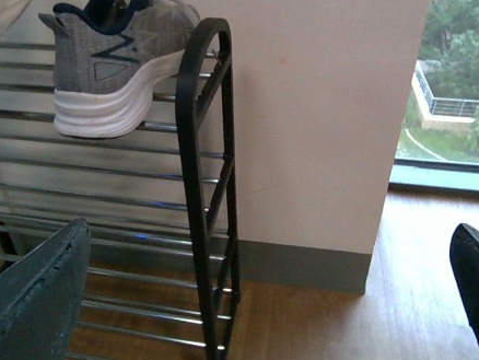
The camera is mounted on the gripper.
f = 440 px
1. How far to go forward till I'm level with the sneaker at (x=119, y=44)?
0.295 m.
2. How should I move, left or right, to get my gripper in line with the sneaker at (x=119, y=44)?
Left.
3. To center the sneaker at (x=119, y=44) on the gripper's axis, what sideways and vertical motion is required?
0.111 m to the left; 0.052 m down.
